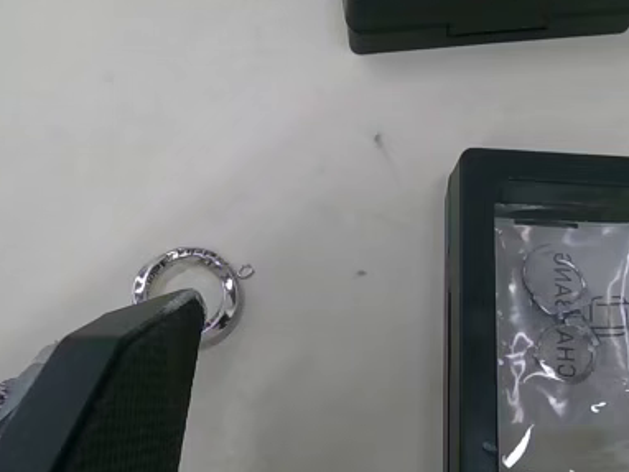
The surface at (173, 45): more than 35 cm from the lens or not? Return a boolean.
False
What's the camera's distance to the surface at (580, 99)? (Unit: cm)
14
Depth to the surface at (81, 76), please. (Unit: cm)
14
